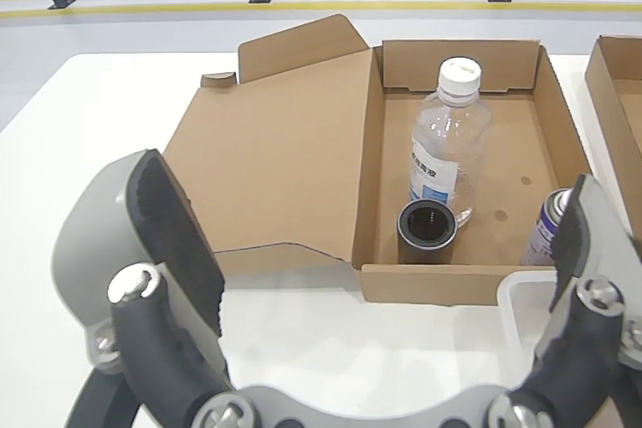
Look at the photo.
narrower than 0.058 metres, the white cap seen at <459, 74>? Yes.
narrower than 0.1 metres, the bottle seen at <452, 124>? Yes.
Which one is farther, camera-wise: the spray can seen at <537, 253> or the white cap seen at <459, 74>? The spray can.
